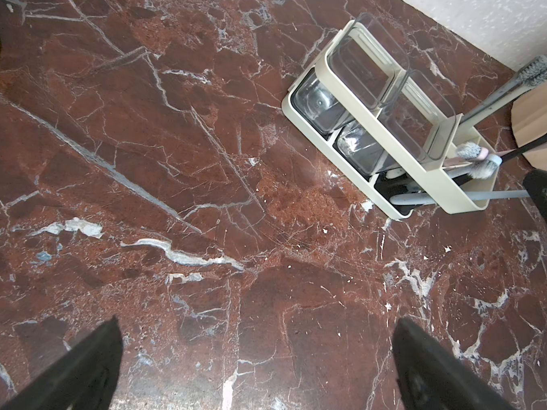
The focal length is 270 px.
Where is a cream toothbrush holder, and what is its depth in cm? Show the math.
Pixel: (423, 167)
Opposite edges: (318, 54), (468, 211)
Size in pixels = √((468 − 318)² + (211 − 54)²) = 217 px
Real size ≈ 22.6 cm
Distance = focal length × real size / size in pixels = 270 × 22.6 / 217 = 28.1 cm
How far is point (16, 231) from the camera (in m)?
0.234
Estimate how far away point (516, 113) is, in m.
0.527
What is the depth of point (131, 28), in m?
0.303
